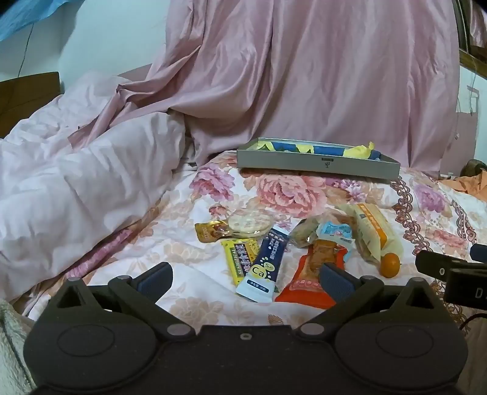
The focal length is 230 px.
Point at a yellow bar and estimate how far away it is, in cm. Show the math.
Pixel: (239, 261)
Opposite edges: (227, 263), (257, 254)
Size in the image = sqrt((257 - 227)^2 + (263 - 254)^2) = 31 px
Real size ≈ 4.6 cm
Depth = focal length * real size / size in the image = 230 * 4.6 / 31 = 34.1 cm
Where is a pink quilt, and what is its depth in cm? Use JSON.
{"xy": [76, 188], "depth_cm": 25.8}
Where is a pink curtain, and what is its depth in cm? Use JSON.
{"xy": [304, 76], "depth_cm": 65.1}
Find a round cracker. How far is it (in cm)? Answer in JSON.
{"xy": [250, 223], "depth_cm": 36.2}
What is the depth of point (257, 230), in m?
0.356
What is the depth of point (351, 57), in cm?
54.3
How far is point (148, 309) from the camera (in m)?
0.068
